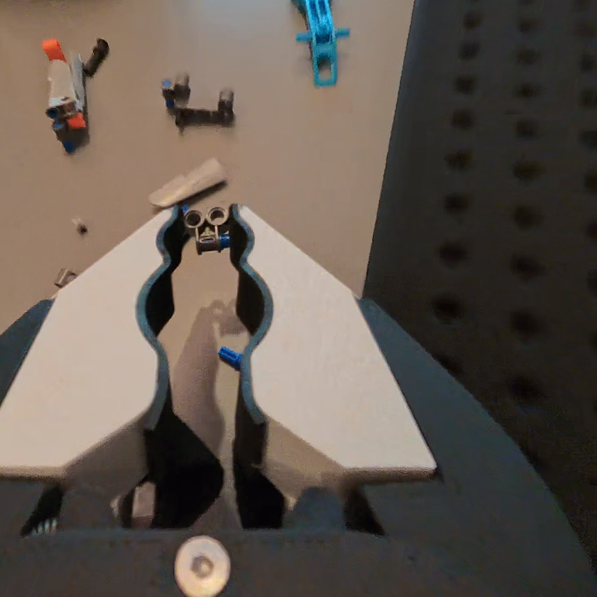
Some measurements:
The distance from the camera to pixel (136, 21) is 25.6 cm.
The distance from the camera to pixel (193, 337) is 18.2 cm.
The distance from the camera to pixel (282, 203) is 20.8 cm.
The distance from the camera to pixel (273, 240) is 11.4 cm.
The distance from the camera to pixel (120, 320) is 8.4 cm.
The distance from the camera to pixel (556, 171) is 19.4 cm.
